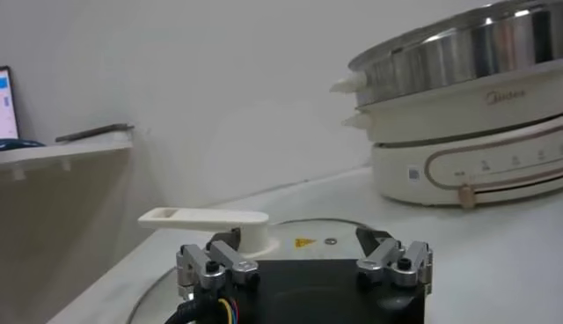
Input: Judge whether point <270, 250> lies more than 0.7 meters away from the camera. True or false?
Output: false
Input: How much distance separates the camera from point <275, 147>, in metres? Reply in plain English.
Output: In this image, the depth of point <275, 147> is roughly 0.748 meters.
Input: Ranking point <346, 187> and point <442, 270> by distance from the camera, which comes out farther? Reply in plain English.
Output: Of point <346, 187> and point <442, 270>, the one with the larger depth is point <346, 187>.
Input: What's the distance from my viewpoint to point <144, 233>, in metres? Reply in plain English.
Output: Point <144, 233> appears at a camera distance of 0.775 meters.
Input: Compared to point <223, 256>, how much farther from the lens is point <520, 267>, in metres? Reply in plain English.
Output: The extra depth of point <520, 267> over point <223, 256> is 0.060 meters.
